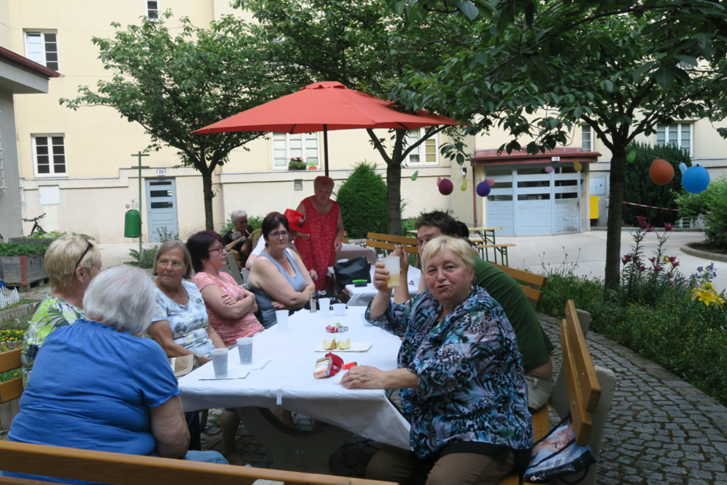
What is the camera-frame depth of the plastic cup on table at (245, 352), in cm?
288.1
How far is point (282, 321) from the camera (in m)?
3.63
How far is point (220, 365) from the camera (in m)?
2.70
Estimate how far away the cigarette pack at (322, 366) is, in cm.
269.7
